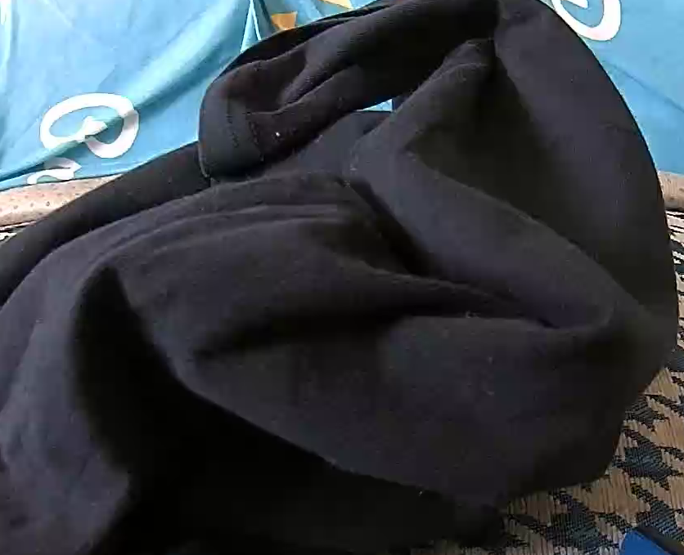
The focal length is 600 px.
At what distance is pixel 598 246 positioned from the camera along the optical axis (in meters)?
0.135

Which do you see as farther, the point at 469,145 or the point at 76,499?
the point at 469,145

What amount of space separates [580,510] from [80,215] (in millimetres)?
167

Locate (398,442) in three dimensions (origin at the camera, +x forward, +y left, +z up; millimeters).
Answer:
(93, -9, -26)

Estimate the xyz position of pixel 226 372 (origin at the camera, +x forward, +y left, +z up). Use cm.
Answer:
(9.6, 1.9, -1.5)

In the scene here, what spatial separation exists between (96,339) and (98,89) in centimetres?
32.3

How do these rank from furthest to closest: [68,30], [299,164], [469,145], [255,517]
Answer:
1. [68,30]
2. [299,164]
3. [469,145]
4. [255,517]

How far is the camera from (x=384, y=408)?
0.307ft

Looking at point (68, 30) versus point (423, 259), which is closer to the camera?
point (423, 259)

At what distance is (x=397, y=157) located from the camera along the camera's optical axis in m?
0.130

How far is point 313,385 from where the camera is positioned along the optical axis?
0.095 metres

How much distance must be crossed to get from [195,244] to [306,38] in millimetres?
129

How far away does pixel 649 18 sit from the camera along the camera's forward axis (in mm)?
319

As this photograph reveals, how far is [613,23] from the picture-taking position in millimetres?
323

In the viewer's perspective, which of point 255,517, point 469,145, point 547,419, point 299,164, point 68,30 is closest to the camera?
point 547,419

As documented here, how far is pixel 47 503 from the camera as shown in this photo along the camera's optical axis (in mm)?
104

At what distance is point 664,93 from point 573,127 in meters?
0.225

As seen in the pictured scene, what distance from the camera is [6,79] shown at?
371 mm

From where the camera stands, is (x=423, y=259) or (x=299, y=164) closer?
(x=423, y=259)

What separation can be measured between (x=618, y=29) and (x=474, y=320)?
0.314 metres

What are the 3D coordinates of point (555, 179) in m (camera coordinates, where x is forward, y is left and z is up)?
(0.148, -0.053, 0.026)

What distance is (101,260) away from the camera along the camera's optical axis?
0.099m

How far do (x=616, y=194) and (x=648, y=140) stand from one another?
9.00 inches
